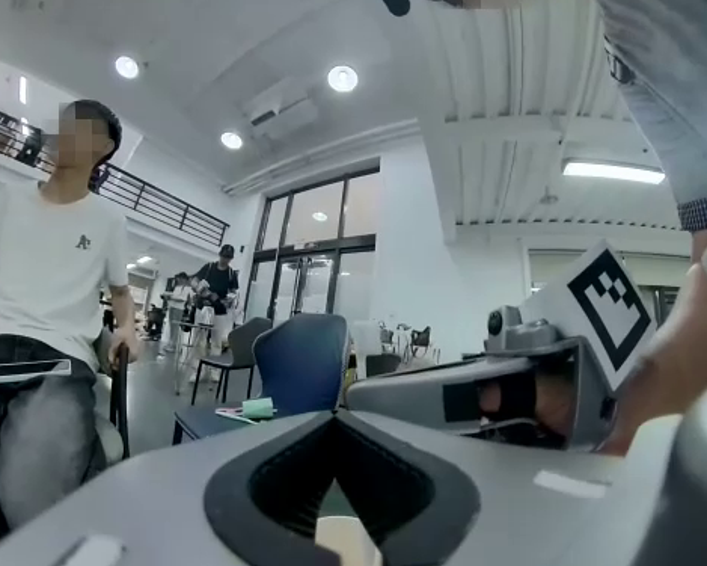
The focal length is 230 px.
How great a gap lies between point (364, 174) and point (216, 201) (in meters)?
3.938

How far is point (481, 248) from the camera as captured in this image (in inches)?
128.18

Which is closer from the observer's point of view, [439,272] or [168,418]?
[168,418]

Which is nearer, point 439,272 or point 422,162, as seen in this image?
point 439,272

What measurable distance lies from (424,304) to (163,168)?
6.288 m

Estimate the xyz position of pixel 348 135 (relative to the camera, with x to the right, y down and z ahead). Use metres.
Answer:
(-0.056, -3.094, 4.361)

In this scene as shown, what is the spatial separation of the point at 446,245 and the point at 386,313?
1.425 metres

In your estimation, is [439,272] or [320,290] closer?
[439,272]

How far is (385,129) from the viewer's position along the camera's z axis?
394.7 centimetres

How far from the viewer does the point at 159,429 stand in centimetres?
97.7

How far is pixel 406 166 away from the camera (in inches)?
160.05

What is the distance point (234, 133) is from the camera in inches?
162.27

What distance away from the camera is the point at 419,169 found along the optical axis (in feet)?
12.909

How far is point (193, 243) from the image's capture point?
4734 mm

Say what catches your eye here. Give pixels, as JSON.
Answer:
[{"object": "cup", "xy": [350, 551]}]

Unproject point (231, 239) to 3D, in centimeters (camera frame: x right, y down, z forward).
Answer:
(-321.5, -120.8, 553.2)

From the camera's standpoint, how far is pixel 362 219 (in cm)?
450.5

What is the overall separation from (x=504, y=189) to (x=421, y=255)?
60.57 inches
